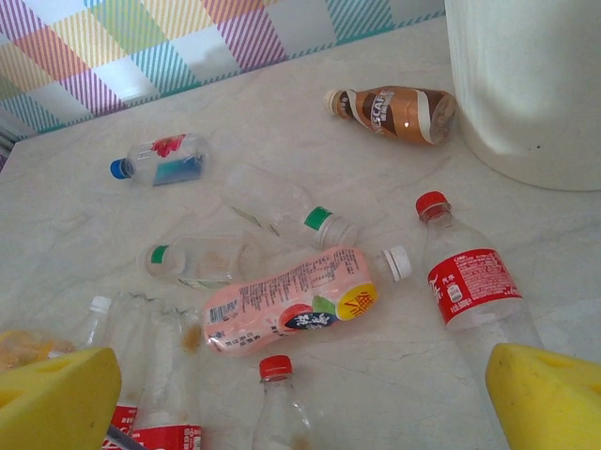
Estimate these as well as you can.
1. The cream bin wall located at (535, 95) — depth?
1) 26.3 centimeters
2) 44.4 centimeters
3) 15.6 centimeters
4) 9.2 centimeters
1
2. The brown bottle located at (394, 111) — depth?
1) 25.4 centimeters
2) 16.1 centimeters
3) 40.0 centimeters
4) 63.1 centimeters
3
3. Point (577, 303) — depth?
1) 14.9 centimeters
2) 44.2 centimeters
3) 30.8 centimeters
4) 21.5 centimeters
3
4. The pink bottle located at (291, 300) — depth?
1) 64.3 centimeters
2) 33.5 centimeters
2
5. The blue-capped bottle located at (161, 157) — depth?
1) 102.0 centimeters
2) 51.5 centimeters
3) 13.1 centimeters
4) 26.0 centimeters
2
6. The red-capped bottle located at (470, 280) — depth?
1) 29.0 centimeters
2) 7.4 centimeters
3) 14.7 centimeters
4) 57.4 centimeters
1
